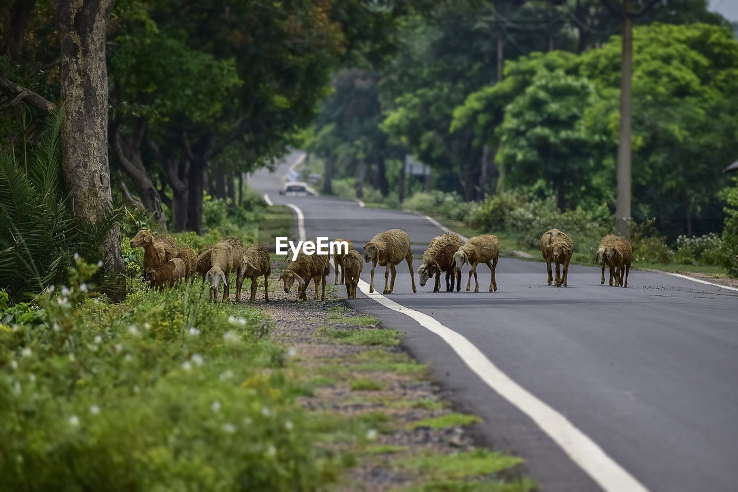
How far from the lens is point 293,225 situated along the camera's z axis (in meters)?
50.9

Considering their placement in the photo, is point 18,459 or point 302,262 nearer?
point 18,459

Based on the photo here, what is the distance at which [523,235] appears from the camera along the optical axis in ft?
138

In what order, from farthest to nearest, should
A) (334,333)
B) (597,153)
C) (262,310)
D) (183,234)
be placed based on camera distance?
(597,153) > (183,234) > (262,310) > (334,333)

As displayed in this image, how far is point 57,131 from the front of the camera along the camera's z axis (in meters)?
18.5

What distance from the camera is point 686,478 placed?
751cm

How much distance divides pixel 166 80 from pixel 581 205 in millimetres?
28993

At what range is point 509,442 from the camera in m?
8.35

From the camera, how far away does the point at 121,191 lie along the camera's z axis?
110 feet

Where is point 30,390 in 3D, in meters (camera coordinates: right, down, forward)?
(-2.23, 0.95, 8.11)

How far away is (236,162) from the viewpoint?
59875 mm

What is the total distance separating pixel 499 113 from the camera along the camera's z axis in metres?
72.4

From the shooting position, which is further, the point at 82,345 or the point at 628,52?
the point at 628,52

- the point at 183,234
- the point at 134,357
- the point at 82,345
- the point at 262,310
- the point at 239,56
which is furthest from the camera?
the point at 239,56

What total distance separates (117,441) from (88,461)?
22 cm

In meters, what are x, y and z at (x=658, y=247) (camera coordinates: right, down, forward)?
(8.19, 0.05, 34.88)

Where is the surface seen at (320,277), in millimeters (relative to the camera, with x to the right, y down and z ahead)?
(-784, 517, 20047)

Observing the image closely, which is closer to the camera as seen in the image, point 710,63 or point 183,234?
point 183,234

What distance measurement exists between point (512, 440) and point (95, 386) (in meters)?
3.09

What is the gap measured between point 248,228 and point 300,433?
4346 centimetres

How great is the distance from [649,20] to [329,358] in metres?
69.1

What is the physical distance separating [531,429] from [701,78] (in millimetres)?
55837

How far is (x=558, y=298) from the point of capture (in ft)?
65.8
